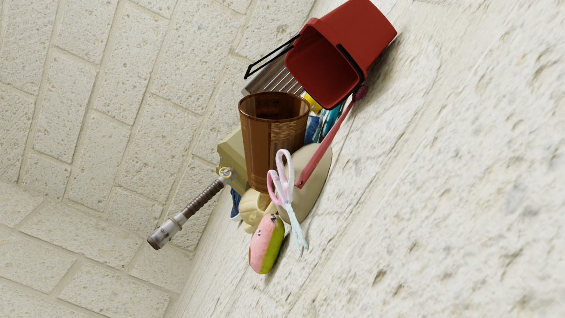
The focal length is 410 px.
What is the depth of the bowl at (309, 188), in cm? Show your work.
Edge pixels: (310, 143), (300, 222)
Real size parallel to the image plane ~ 13.8 cm
Size in the image = sqrt((310 - 300)**2 + (222 - 143)**2) = 80 px
Distance = focal length * real size / size in the image = 410 * 13.8 / 80 = 70.7 cm
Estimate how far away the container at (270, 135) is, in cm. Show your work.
Edge pixels: (267, 91), (267, 193)
Real size parallel to the image plane ~ 19.7 cm
Size in the image = 193 - 91 = 102 px
Distance = focal length * real size / size in the image = 410 * 19.7 / 102 = 79.2 cm
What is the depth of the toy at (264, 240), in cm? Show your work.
Edge pixels: (277, 214), (255, 272)
Real size parallel to the image plane ~ 10.9 cm
Size in the image = sqrt((277 - 255)**2 + (272 - 214)**2) = 62 px
Distance = focal length * real size / size in the image = 410 * 10.9 / 62 = 72.1 cm
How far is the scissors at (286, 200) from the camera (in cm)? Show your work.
Edge pixels: (281, 148), (301, 255)
Real size parallel to the image plane ~ 16.4 cm
Size in the image = sqrt((301 - 281)**2 + (255 - 148)**2) = 109 px
Distance = focal length * real size / size in the image = 410 * 16.4 / 109 = 61.7 cm
